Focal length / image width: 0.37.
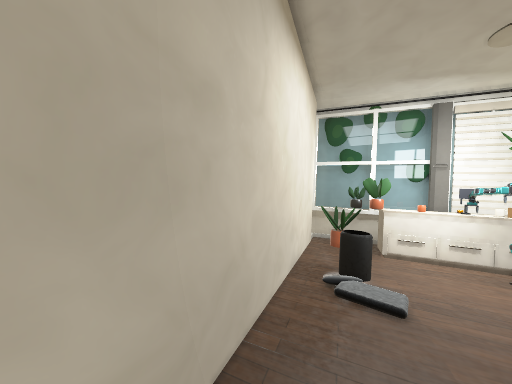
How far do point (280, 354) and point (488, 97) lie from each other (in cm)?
480.7

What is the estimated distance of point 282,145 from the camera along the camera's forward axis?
1.913 m

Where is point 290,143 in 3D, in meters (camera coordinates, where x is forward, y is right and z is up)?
(2.191, 0.371, 0.521)

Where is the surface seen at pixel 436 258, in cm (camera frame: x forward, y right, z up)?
(282.0, 249.8, -92.0)

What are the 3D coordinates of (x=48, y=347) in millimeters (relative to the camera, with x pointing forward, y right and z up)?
(416, -423, -317)

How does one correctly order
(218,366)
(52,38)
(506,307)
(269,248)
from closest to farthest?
1. (52,38)
2. (218,366)
3. (269,248)
4. (506,307)

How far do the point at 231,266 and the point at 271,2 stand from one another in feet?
6.093

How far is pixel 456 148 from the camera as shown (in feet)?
10.982

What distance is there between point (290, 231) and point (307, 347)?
1225 mm

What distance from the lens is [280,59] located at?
1.751 metres

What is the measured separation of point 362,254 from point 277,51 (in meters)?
2.136

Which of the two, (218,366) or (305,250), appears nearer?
(218,366)

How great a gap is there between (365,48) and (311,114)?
1.133 metres

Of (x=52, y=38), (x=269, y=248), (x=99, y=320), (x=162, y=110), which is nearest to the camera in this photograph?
(x=52, y=38)

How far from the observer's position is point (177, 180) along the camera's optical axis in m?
0.721

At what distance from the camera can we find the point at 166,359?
0.707 meters

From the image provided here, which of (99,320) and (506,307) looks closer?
(99,320)

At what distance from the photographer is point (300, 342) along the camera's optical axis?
4.186 feet

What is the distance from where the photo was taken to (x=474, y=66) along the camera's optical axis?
270.0 centimetres

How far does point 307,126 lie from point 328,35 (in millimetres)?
1127

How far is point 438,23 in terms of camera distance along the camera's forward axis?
2.057 metres

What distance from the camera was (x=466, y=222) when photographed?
8.902 ft

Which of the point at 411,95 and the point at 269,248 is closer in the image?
the point at 269,248
